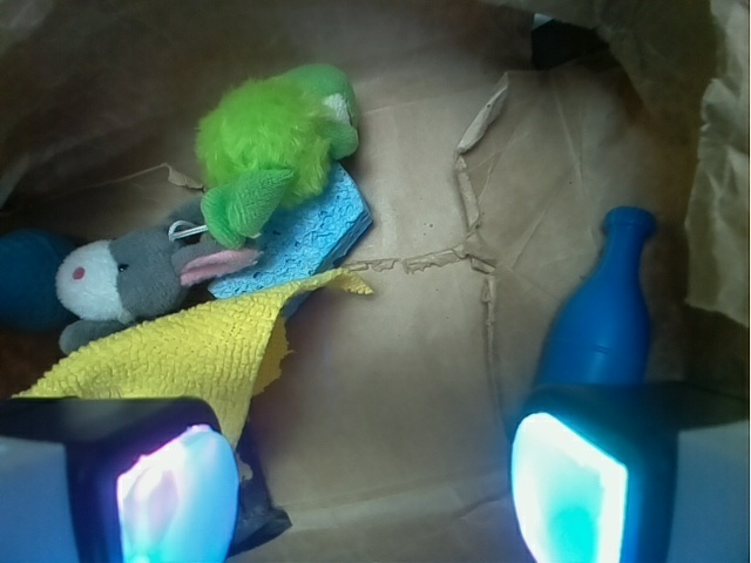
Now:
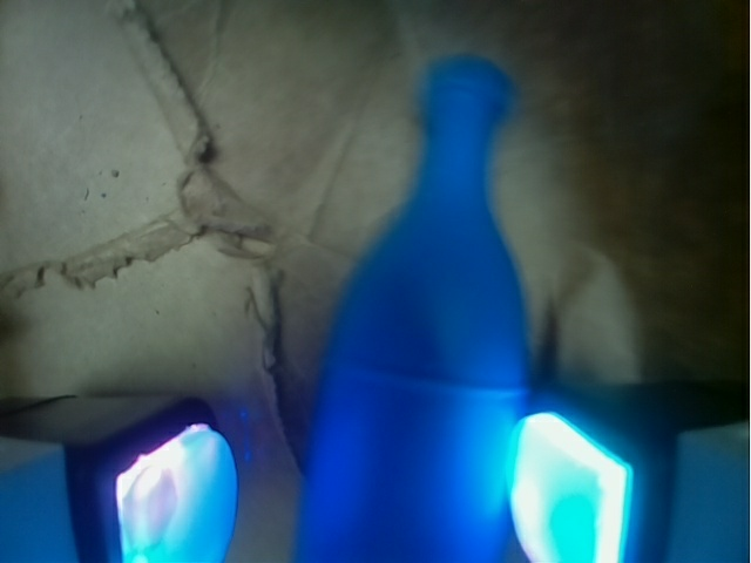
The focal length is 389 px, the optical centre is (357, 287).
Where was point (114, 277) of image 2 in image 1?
[422, 270]
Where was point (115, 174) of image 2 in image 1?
[431, 225]
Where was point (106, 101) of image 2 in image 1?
[432, 193]
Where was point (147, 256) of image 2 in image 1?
[439, 264]
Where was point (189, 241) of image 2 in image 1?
[458, 260]
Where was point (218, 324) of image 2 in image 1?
[463, 300]
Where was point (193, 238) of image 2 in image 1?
[460, 259]
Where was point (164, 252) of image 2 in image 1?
[446, 264]
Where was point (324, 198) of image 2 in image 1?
[523, 250]
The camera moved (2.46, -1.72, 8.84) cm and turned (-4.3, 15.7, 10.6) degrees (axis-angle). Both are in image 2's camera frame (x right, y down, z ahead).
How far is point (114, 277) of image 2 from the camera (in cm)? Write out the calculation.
In image 1: (422, 270)
Lens distortion: small
Corrected for the turn = (422, 270) rotated by (4.3, -15.7, -10.6) degrees = (308, 239)
Disparity in x = 308 - 114 = 194 px
Pixels from centre = 308 - 357 = -49 px
Depth = (focal length * move right - pixels from centre * move ahead) / disparity = (389 * 2.46 - (-49) * 8.84) / 194 = (956.94 - (-433.16)) / 194 = 1390.1 / 194 = 7.2 cm
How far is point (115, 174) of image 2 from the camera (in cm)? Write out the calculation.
In image 1: (431, 225)
Lens distortion: too large to triangulate
Depth by eye ~ 6.7 cm
